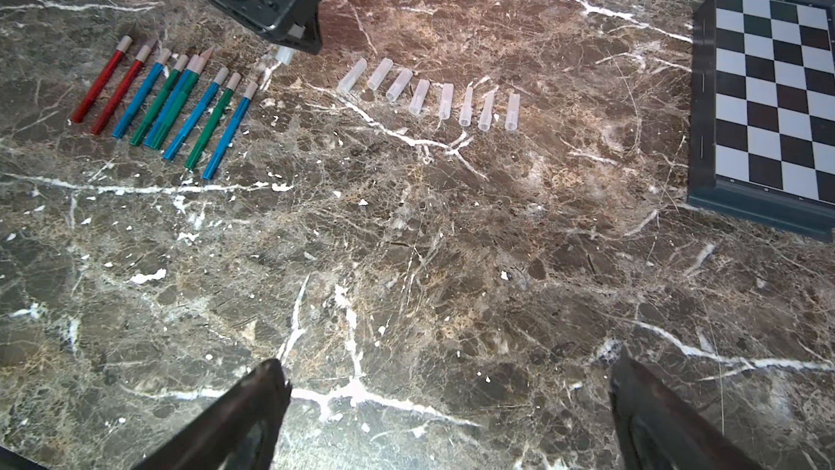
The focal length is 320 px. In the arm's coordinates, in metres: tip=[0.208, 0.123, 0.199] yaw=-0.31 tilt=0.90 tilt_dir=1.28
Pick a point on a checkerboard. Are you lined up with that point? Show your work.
Checkerboard: pixel (783, 101)
Where the gripper would land if lowered vertically: (451, 359)
Offset right in the picture: about 0.317 m
Offset up in the picture: about 0.210 m
Picture right, in the arm's axes = (cos(yaw), sin(yaw)) = (cos(-0.31), sin(-0.31)) = (0.952, -0.305)
Picture up, in the arm's axes = (-sin(yaw), cos(yaw)) = (0.305, 0.952)
Move = offset right * picture right + offset up * picture up = 0.317 * (0.952, -0.305) + 0.210 * (0.305, 0.952) = (0.366, 0.103) m
New position = tip + move = (0.208, 0.123) + (0.366, 0.103) = (0.574, 0.226) m
Length of the move = sqrt(0.366^2 + 0.103^2) = 0.380 m
Lined up (within 0.02 m)? 0.380 >= 0.02, so no
